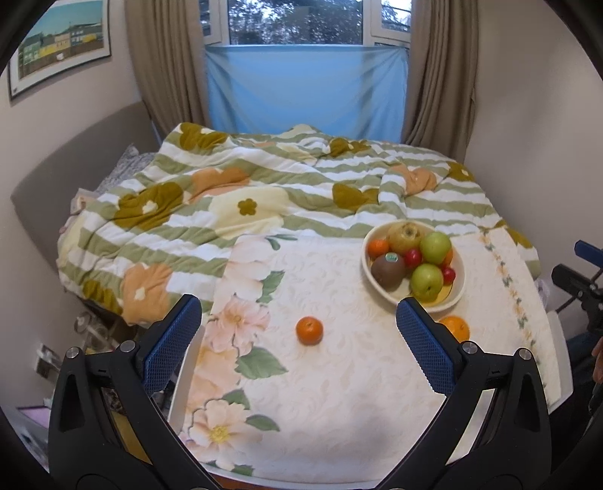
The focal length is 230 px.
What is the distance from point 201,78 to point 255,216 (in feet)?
3.367

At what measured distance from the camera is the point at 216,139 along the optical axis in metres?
0.957

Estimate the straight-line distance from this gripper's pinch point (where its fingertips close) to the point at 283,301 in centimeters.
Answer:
23.0

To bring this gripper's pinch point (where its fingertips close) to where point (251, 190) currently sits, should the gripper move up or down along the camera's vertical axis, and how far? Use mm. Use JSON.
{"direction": "up", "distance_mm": 178}

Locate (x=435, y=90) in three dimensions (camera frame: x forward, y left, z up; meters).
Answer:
(1.031, -0.812, 0.844)

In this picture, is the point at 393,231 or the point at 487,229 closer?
the point at 393,231

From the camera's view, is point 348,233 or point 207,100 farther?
point 207,100

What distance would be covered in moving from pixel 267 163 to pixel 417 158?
79.2 cm

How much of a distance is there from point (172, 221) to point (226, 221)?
9.73 inches

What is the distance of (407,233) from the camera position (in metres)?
0.362

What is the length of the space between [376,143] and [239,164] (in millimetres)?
777

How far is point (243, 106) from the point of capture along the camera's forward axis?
54.50 inches

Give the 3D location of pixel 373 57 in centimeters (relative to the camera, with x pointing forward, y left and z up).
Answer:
(110.8, -46.3, 109.0)

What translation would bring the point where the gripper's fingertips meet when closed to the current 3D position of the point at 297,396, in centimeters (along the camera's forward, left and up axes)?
(10.8, 0.3, -17.6)

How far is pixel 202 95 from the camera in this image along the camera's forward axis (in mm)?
1175

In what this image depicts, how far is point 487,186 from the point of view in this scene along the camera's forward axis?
0.982 m

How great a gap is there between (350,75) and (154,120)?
4.395 ft

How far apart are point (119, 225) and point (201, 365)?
72.0 centimetres

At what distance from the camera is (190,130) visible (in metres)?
0.972

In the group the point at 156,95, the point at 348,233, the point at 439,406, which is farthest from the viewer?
the point at 156,95

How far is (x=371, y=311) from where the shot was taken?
32.7 centimetres

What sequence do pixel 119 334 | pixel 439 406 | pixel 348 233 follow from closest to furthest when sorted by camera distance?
pixel 439 406, pixel 348 233, pixel 119 334

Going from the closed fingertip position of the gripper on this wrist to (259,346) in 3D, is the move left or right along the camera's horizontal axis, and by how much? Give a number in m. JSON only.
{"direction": "left", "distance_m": 0.056}

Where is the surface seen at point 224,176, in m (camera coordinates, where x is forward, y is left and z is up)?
(0.876, 0.304, 0.214)

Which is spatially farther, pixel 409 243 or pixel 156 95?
pixel 156 95

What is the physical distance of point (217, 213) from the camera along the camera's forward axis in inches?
29.78

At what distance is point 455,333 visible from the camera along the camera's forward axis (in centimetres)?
23.9
